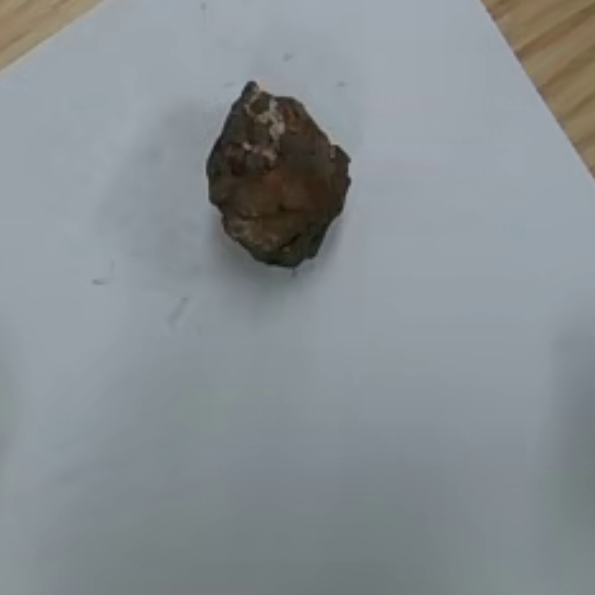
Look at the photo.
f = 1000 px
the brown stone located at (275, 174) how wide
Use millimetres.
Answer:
22 mm
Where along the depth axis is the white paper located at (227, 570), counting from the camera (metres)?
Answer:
Estimated at 0.166 m.
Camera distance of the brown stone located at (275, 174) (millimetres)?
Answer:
Roughly 143 mm from the viewpoint.
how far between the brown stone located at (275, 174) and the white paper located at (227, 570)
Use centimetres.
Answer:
Straight line: 6.9 cm.
